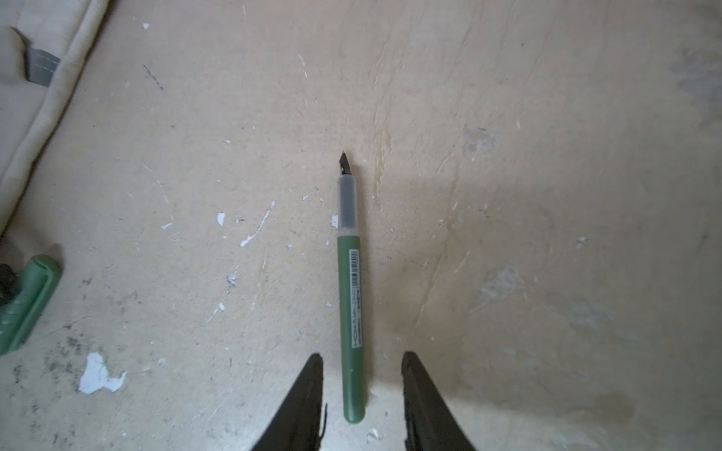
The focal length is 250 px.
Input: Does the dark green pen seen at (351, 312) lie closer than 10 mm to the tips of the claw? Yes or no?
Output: No
